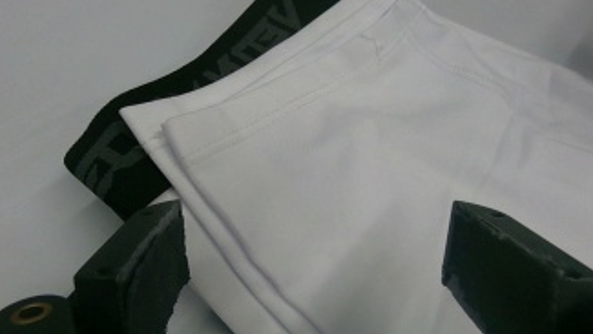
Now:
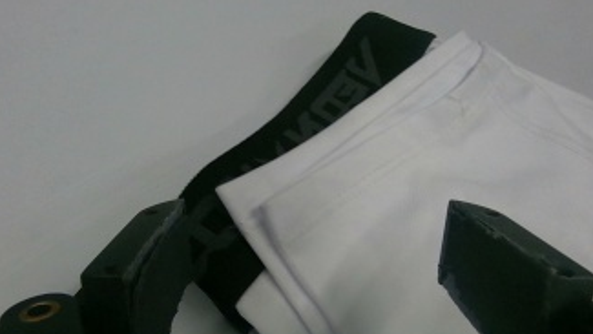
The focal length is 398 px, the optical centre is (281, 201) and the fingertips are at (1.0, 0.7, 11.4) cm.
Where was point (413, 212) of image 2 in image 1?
[325, 140]
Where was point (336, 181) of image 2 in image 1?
[249, 111]
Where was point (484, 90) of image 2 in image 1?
[399, 31]
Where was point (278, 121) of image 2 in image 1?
[198, 62]
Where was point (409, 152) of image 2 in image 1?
[324, 87]
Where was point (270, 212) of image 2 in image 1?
[174, 131]
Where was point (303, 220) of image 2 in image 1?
[211, 142]
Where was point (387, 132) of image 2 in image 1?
[303, 68]
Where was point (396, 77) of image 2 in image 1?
[314, 20]
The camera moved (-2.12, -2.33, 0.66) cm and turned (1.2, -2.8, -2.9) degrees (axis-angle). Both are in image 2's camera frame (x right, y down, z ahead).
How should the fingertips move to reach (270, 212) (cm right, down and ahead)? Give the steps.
In image 1: (174, 131)
Lens distortion: small
Without the rotation = (174, 131) rotated by (-1.2, 2.8, 2.9) degrees = (198, 136)
Shift in y = 136 - 212 = -76 px
Pixels from centre = 136 - 201 = -65 px
Depth = (focal length * move down - pixels from centre * move ahead) / shift = (398 * (-2.33) - (-65) * 0.66) / (-76) = (-927.34 - (-42.9)) / (-76) = -884.44 / (-76) = 11.6 cm
Right of the camera = (x - centre x) * depth / focal length = (270 - 281) * 11.6 / 398 = -0.3 cm
Down from the camera = (y - centre y) * depth / focal length = (212 - 201) * 11.6 / 398 = 0.3 cm
Offset = (right, down, depth) - fingertips = (-0.3, 0.3, 11.6) - (1.0, 0.7, 11.4) = (-1.3, -0.4, 0.2) cm
Would the fingertips close on that exact spot? yes
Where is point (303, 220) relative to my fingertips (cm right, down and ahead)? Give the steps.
In image 1: (211, 142)
Lens distortion: small
Without the rotation = (211, 142) rotated by (-1.2, 2.8, 2.9) degrees = (234, 148)
Shift in y = 148 - 220 = -72 px
Pixels from centre = 148 - 201 = -53 px
Depth = (focal length * move down - pixels from centre * move ahead) / shift = (398 * (-2.33) - (-53) * 0.66) / (-72) = (-927.34 - (-34.98)) / (-72) = -892.36 / (-72) = 12.4 cm
Right of the camera = (x - centre x) * depth / focal length = (303 - 281) * 12.4 / 398 = 0.7 cm
Down from the camera = (y - centre y) * depth / focal length = (220 - 201) * 12.4 / 398 = 0.6 cm
Offset = (right, down, depth) - fingertips = (0.7, 0.6, 12.4) - (1.0, 0.7, 11.4) = (-0.3, -0.1, 1.0) cm
Would the fingertips close on that exact spot? maybe
